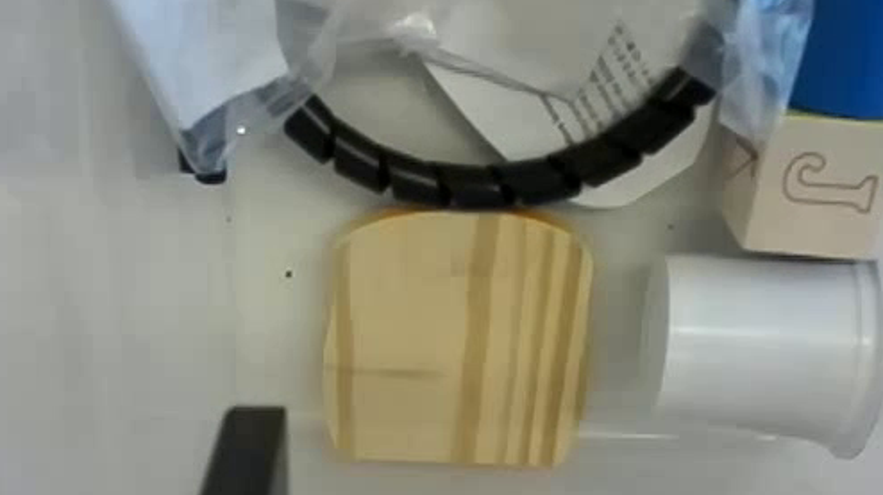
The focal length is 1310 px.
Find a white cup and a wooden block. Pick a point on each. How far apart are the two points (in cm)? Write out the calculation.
White cup: at (764, 326), depth ≈ 29.1 cm
Wooden block: at (462, 286), depth ≈ 32.3 cm
Difference across the image ≈ 6.6 cm
Depth difference = 32.3 - 29.1 = 3.2 cm
Distance = √(difference across the image² + depth difference²) = √(6.6² + 3.2²) = 7.3 cm
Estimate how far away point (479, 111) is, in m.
0.303
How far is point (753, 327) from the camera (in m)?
0.291
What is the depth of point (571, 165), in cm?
30.2
